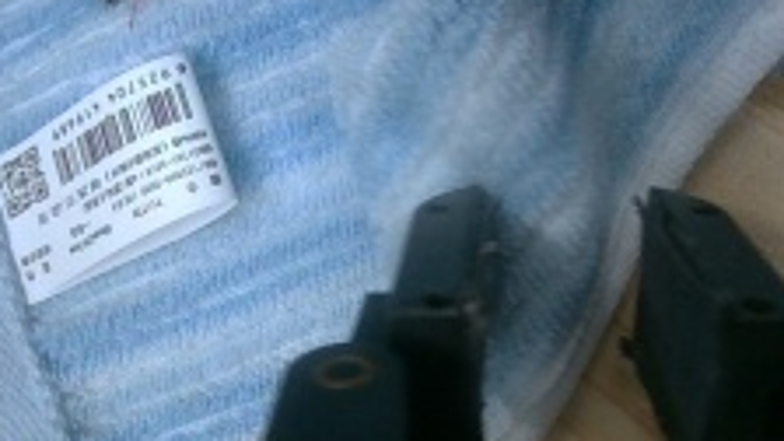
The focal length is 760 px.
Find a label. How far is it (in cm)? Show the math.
Position in the image: (106, 176)
Opposite edges: (6, 223), (212, 126)
Apparent span = √((212 - 6)² + (223 - 126)²) = 228 px
Physical span ≈ 3.9 cm
Depth = focal length × physical span / apparent span = 760 × 3.9 / 228 = 13.0 cm
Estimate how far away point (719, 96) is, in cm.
10.0
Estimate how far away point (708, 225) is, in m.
0.09
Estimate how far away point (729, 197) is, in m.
0.12
